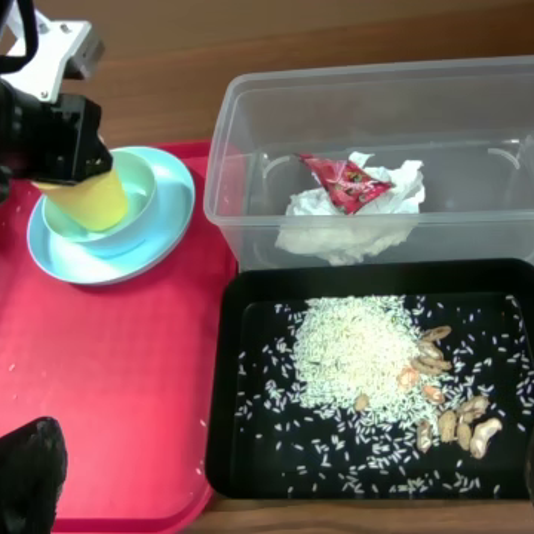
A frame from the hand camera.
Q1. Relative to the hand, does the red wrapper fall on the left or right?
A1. right

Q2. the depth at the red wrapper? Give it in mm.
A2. 448

